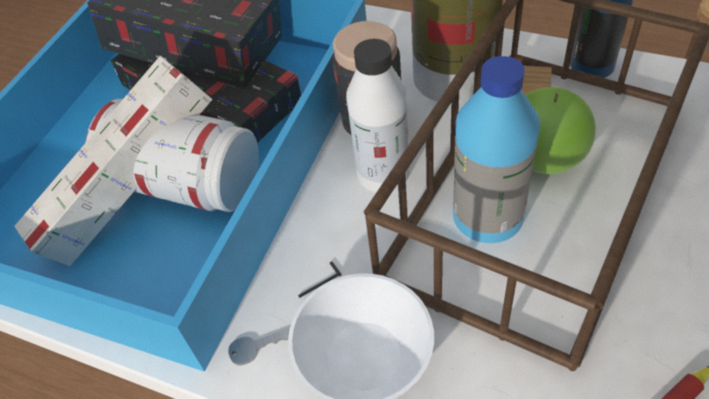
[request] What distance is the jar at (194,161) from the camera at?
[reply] about 58.9cm
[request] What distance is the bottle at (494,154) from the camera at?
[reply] about 51.4cm
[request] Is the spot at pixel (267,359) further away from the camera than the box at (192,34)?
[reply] no
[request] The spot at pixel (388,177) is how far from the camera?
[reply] about 52.8cm
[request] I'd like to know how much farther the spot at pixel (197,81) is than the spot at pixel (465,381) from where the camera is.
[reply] about 18.4cm
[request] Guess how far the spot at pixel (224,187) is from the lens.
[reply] about 60.1cm
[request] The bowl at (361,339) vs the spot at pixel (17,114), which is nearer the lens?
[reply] the bowl at (361,339)
